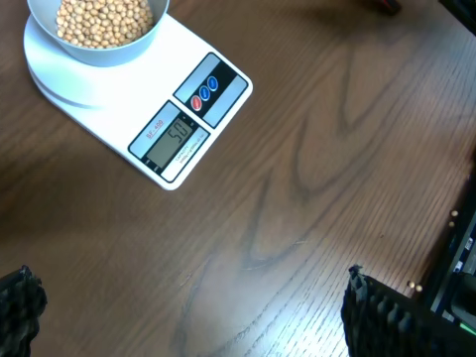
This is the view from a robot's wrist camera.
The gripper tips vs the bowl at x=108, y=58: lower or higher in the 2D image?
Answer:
Lower
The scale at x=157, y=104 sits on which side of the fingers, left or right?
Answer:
left
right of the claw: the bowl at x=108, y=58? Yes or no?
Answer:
No
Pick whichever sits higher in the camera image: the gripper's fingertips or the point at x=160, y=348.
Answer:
The gripper's fingertips
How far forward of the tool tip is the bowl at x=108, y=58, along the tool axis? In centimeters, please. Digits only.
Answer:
23
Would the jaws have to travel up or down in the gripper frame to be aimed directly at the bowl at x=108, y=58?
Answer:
up
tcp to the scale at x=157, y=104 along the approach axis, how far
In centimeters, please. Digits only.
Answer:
25
